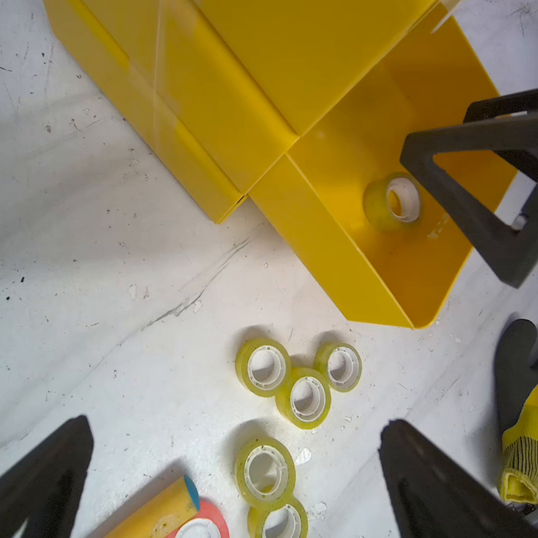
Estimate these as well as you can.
Input: How much approach distance remains between the fingertips and the yellow-green tape roll at (263, 363), in mm? Roughly is fine.
Output: The yellow-green tape roll at (263, 363): 149 millimeters.
Input: What's the horizontal offset of the yellow-green tape roll at (263, 363) from the tool tip in this view, in mm? Roughly is fine.
Output: My estimate is 22 millimeters right.
